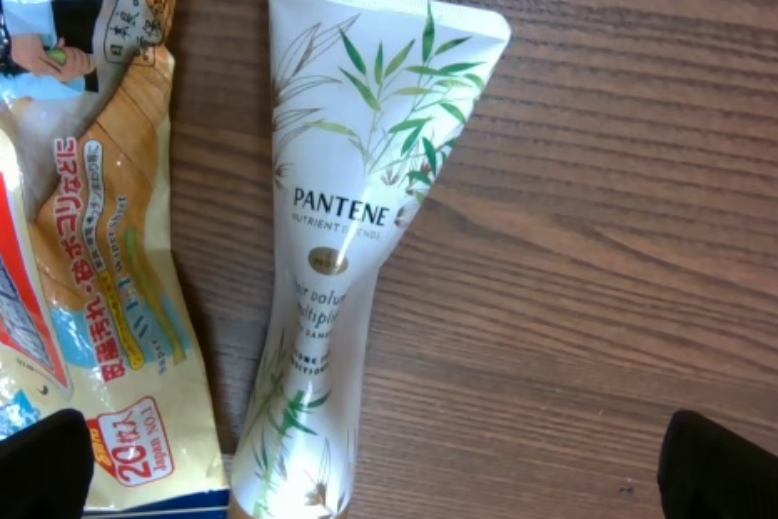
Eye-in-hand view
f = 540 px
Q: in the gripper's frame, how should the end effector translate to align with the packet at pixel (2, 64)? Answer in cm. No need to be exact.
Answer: 9 left, 5 up
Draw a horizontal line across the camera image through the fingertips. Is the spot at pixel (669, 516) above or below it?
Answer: below
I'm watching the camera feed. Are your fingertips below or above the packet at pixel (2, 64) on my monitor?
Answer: below
